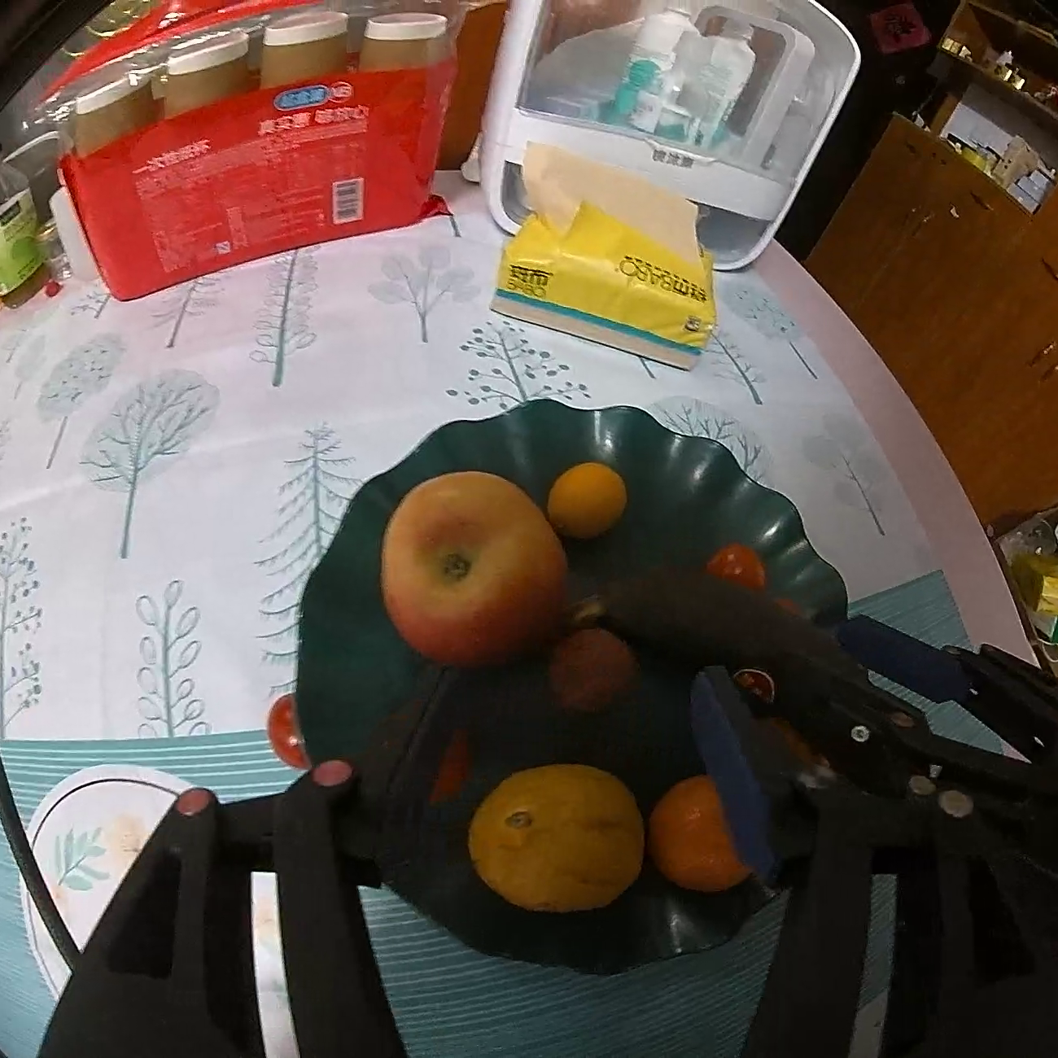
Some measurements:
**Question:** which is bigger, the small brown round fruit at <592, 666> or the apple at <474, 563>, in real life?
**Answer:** apple

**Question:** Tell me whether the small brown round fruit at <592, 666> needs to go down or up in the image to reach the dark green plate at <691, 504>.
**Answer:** up

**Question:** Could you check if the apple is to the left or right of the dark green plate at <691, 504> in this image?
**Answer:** left

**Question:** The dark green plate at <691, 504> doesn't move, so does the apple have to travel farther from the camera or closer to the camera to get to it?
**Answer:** farther

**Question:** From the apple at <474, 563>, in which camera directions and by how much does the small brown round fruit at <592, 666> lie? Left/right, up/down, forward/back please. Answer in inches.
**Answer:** 1.5 to the right, 1.5 down, 0.9 forward

